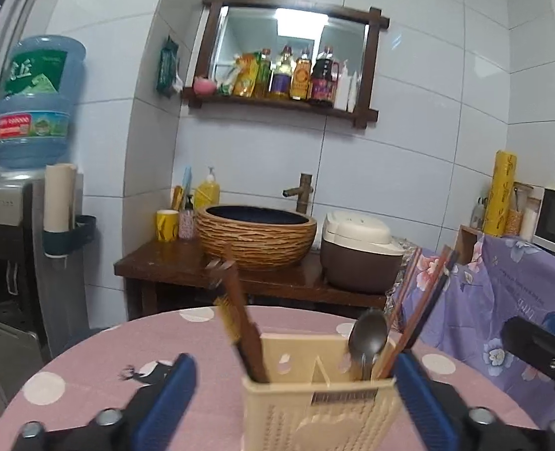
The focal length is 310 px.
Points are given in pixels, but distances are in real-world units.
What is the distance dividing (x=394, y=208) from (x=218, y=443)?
115.1 cm

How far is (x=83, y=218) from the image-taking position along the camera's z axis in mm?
788

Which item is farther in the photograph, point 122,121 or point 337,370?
point 122,121

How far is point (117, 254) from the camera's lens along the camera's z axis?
85.8 centimetres

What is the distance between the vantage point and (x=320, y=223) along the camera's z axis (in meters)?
1.238

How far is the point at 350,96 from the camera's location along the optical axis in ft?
3.564

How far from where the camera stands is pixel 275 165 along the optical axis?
1.203 m

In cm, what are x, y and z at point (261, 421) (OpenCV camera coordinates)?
(-1.4, 14.3, 19.1)

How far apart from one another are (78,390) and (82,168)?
2.392 ft

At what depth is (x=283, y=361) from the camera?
0.837ft

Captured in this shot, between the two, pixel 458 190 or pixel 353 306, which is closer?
pixel 353 306

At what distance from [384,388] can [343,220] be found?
24.21 inches

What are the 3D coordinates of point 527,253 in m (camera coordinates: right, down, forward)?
(0.829, 0.054, 0.762)

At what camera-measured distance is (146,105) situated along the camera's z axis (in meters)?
0.865

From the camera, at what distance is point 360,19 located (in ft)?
3.429

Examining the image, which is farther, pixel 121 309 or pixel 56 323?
pixel 121 309

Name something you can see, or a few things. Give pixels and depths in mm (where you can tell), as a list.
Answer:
- cream perforated utensil holder (320, 425): 199 mm
- metal spoon (367, 338): 241 mm
- water dispenser (27, 219)
- woven basin (258, 236): 809 mm
- rice cooker (362, 259): 751 mm

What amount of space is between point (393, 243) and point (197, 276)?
54.3cm
